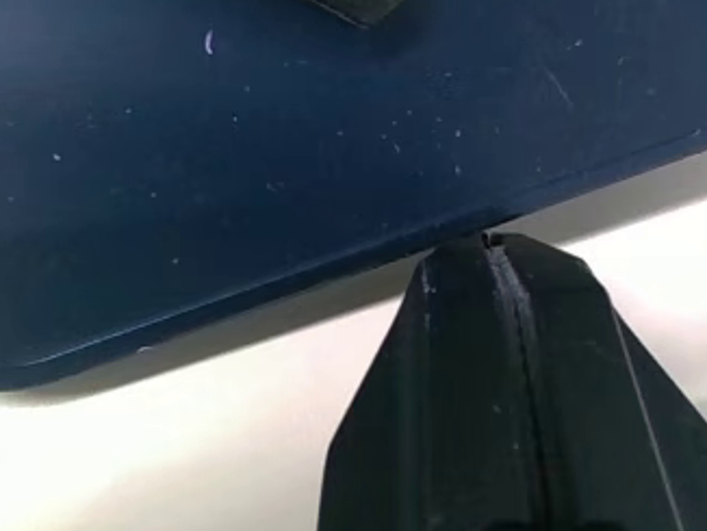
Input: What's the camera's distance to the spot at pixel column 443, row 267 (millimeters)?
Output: The depth is 83 mm.
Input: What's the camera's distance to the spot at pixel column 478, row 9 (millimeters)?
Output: The depth is 88 mm.
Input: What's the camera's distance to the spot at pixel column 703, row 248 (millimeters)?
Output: The depth is 125 mm.
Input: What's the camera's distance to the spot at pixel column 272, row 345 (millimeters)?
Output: The depth is 111 mm.
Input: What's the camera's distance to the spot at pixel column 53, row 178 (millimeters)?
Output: The depth is 82 mm.
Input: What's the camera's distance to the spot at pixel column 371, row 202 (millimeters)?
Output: The depth is 91 mm.
